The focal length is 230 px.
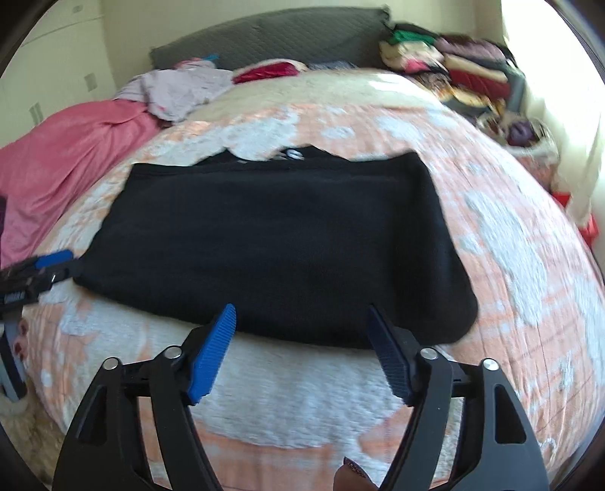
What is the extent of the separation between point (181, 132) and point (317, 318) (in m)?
0.594

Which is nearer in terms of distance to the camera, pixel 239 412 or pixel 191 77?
pixel 239 412

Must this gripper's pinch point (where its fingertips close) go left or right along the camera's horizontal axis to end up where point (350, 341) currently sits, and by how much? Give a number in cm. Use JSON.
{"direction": "right", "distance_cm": 3.1}

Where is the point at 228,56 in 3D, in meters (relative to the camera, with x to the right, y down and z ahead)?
(-0.612, -1.637, 1.404)

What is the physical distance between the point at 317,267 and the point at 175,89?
106.7cm

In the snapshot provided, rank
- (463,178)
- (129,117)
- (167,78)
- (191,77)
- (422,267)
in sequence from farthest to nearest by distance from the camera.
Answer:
(191,77) > (167,78) > (129,117) > (463,178) > (422,267)

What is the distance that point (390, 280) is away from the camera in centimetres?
15.5

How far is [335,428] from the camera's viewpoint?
4.26 inches

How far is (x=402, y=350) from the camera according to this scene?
0.238 feet

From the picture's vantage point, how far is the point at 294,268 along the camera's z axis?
0.170m

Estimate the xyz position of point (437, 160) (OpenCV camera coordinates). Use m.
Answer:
(0.212, -0.135, 0.296)

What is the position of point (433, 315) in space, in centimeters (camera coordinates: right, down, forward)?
(8.7, 4.4, 13.0)

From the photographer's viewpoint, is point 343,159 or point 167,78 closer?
point 343,159

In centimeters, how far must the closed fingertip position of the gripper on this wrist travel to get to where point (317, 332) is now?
2.4

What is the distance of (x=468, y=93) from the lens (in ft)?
3.152

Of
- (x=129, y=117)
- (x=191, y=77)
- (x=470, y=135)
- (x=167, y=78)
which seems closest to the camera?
(x=470, y=135)

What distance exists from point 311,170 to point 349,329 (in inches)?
7.59

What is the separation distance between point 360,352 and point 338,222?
104 mm

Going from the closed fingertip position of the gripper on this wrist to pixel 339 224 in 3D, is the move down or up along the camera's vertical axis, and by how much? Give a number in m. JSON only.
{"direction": "up", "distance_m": 0.055}

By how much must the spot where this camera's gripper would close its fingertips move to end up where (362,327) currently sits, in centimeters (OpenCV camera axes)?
(3.9, 1.5, 1.2)

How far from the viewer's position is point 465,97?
0.976 meters

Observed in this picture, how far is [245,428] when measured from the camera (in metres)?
0.111

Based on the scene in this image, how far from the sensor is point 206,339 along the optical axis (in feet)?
0.266

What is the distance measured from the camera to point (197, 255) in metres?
0.186

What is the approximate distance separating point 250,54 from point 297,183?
1.987 meters

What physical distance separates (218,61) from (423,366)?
2.270 meters

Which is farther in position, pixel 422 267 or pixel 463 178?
pixel 463 178
